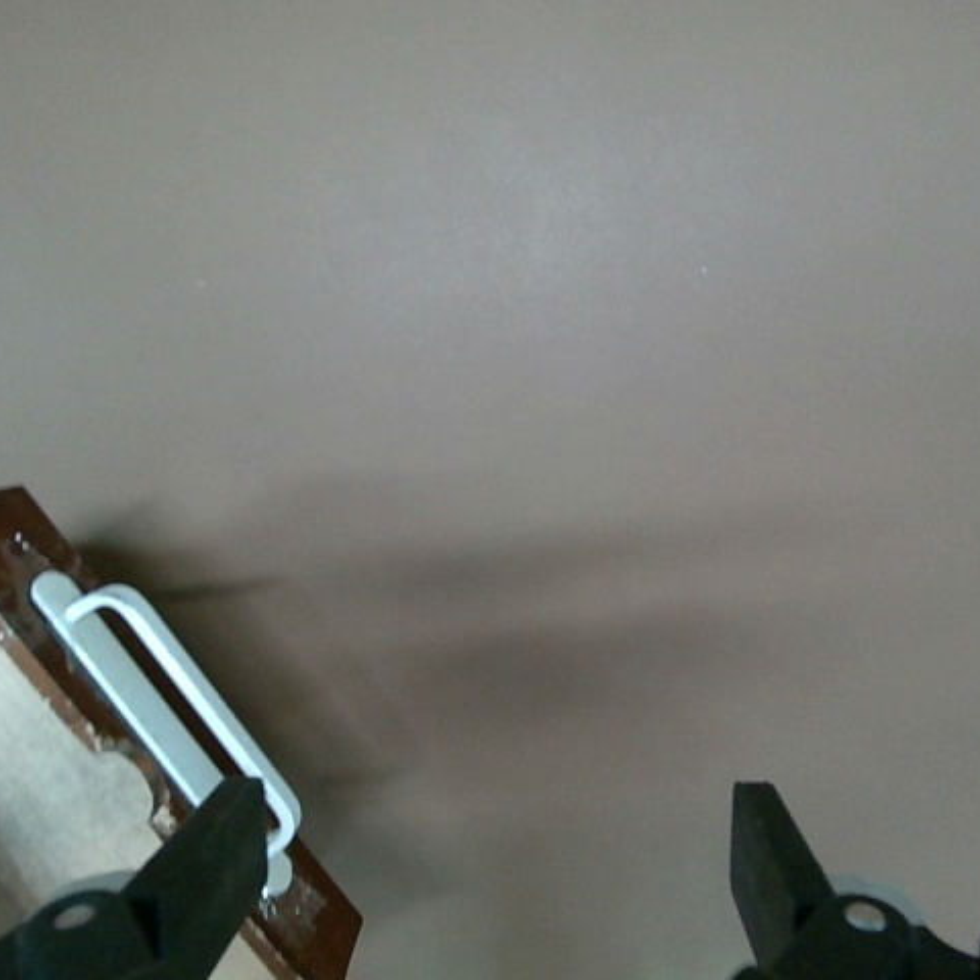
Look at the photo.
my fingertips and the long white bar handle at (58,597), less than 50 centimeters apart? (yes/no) Yes.
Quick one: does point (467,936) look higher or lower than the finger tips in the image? Lower.
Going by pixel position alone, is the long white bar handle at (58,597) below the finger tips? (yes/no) No.
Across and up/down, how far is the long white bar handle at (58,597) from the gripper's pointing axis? Left: 24.0 centimeters / down: 3.7 centimeters.
